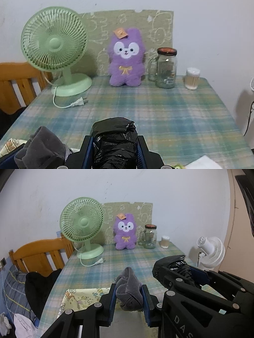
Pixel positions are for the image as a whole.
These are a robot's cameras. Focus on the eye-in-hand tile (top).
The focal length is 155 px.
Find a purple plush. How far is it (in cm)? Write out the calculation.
Pixel: (127, 58)
Edge pixels: (109, 57), (144, 57)
Span in pixels = 144 - 109 = 35 px
Physical span: about 12.9 cm
Distance = focal length * physical span / span in pixels = 155 * 12.9 / 35 = 57.1 cm
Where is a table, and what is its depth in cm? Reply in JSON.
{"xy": [165, 109], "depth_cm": 44.4}
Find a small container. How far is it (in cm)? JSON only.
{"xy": [192, 79], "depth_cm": 50.9}
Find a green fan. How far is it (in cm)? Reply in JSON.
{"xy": [57, 54], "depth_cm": 43.1}
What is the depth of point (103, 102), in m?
0.504
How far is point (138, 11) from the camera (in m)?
0.513
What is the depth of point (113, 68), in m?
0.559
